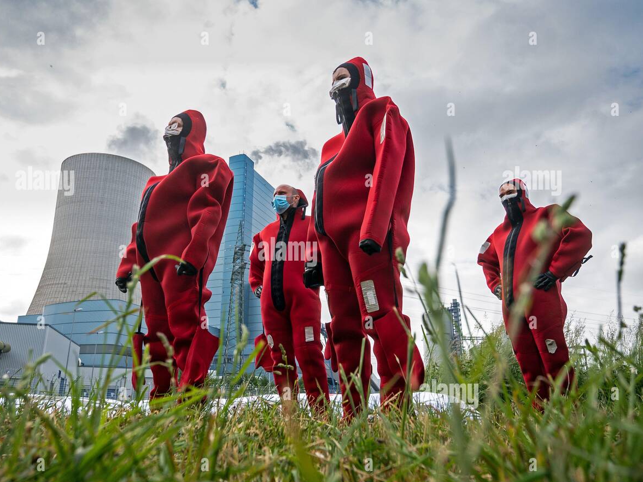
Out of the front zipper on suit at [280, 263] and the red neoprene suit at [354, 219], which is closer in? red neoprene suit
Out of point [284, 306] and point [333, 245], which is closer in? point [333, 245]
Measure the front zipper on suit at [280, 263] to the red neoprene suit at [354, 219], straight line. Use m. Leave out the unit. 0.82
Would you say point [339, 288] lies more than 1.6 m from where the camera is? yes
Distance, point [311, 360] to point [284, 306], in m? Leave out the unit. 0.43
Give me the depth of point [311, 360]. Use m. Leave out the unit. 3.45
